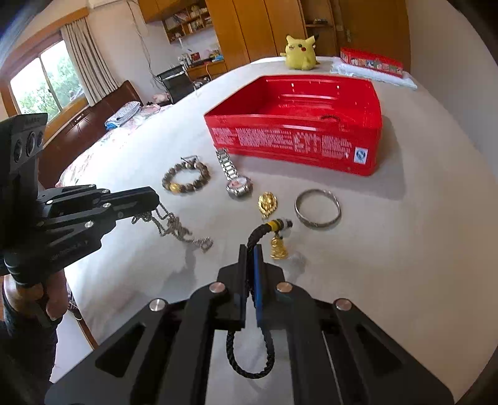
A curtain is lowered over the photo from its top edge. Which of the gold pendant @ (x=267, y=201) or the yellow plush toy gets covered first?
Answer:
the yellow plush toy
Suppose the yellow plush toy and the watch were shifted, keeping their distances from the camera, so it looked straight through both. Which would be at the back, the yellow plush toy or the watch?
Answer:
the yellow plush toy
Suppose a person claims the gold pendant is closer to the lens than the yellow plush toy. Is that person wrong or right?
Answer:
right
